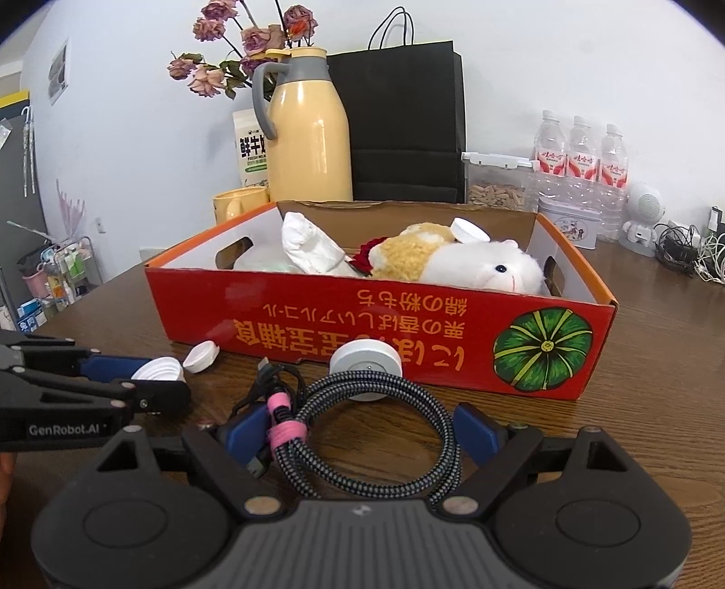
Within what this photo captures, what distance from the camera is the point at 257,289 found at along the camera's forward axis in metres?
0.200

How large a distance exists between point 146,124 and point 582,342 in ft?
4.297

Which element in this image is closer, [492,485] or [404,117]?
[492,485]

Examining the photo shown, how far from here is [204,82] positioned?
0.450 meters

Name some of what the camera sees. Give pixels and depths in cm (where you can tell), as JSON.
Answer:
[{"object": "coiled braided cable", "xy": [376, 380]}, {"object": "plush toy", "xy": [467, 267], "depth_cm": 19.5}]

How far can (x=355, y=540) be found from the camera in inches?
1.84

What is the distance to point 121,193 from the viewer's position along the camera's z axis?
1.039m

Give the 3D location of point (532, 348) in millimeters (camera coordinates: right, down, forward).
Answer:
(94, 12, 171)

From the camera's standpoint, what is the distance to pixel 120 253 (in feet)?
4.040

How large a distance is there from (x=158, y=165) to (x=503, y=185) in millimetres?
1064

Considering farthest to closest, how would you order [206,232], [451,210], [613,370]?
[451,210] → [206,232] → [613,370]

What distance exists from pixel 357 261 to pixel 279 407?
201mm

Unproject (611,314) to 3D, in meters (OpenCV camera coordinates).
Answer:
(0.135, -0.007, 0.147)

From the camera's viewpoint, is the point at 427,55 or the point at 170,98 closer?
the point at 427,55

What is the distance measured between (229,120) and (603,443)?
0.977 metres

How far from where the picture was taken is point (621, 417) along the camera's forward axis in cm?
16.5

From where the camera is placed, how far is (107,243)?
124.6 cm

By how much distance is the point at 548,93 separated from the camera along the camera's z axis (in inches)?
17.34
